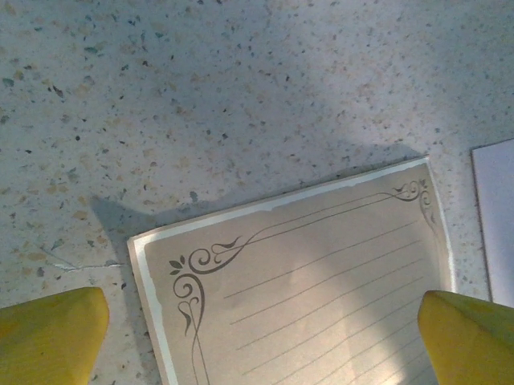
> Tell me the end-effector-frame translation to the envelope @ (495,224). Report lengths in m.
It's 0.177 m to the right, 0.056 m down and 0.134 m forward in the gripper's frame.
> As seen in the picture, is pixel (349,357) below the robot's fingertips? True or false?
True.
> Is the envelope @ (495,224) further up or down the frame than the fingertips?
In the frame, the envelope @ (495,224) appears further up.
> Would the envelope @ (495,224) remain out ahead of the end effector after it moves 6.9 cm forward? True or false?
True.
